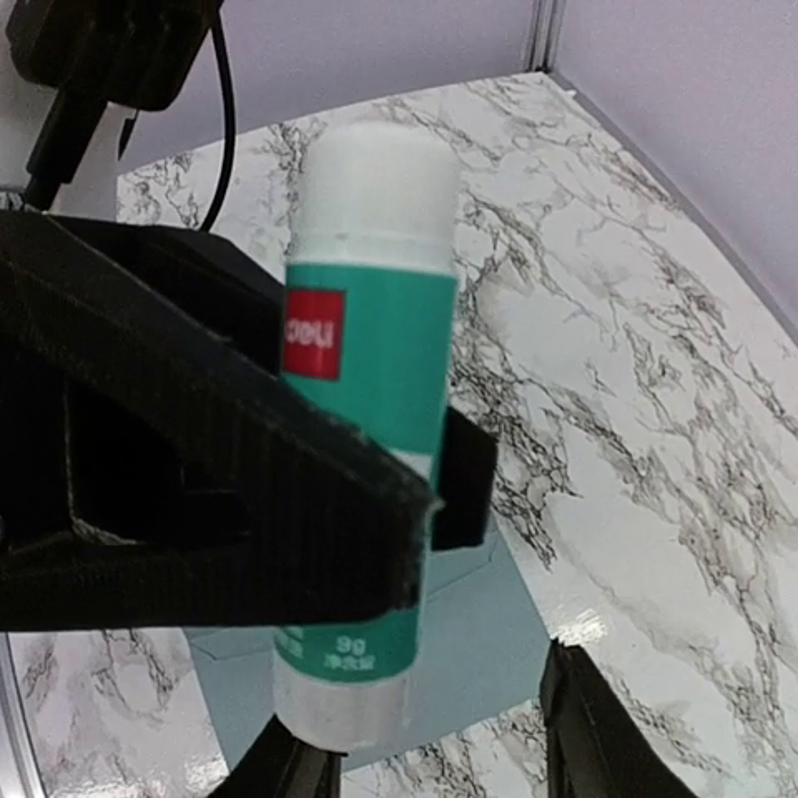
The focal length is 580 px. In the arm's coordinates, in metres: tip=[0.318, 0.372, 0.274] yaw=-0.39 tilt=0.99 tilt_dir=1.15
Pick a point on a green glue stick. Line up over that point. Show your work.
Green glue stick: pixel (369, 261)
Where the gripper would land: (431, 685)
Offset right in the picture ≈ -0.009 m
Offset up in the picture ≈ 0.037 m
Picture right, in the arm's axes = (cos(yaw), sin(yaw)) = (cos(-0.39), sin(-0.39)) = (0.925, -0.380)
Picture up, in the arm's axes = (-sin(yaw), cos(yaw)) = (0.380, 0.925)
Move = offset right × picture right + offset up × picture up = -0.009 × (0.925, -0.380) + 0.037 × (0.380, 0.925) = (0.006, 0.038) m
Target = tip + move = (0.318, 0.372) + (0.006, 0.038) = (0.324, 0.410) m
Length of the move = √(0.006² + 0.038²) = 0.038 m
Lined up to begin with (within 0.02 m)? 0.038 ≥ 0.02, so no
